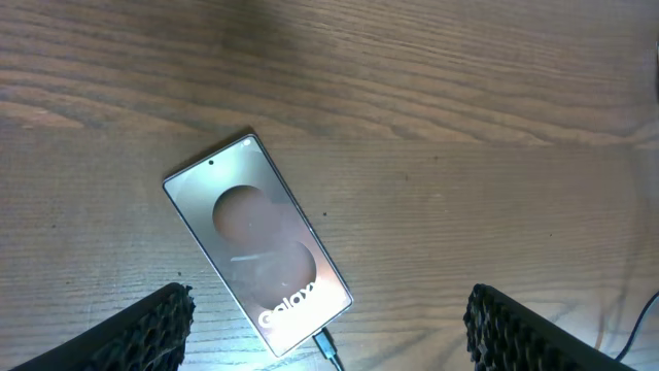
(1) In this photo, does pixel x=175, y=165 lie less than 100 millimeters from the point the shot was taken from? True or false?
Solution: false
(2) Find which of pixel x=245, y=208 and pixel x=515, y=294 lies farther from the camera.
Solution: Pixel x=515, y=294, it's more distant.
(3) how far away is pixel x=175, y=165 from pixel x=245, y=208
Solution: They're about 62 millimeters apart.
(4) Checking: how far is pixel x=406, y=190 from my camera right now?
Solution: It's roughly 314 millimeters from the lens.
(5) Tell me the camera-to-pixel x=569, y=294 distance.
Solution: About 379 millimeters from the camera.
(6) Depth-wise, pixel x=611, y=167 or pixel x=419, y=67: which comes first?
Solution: Pixel x=419, y=67 is closer.
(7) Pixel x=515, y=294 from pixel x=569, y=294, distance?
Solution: Around 82 millimeters, point to point.
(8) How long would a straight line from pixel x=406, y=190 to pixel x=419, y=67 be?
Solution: That's roughly 121 millimeters.
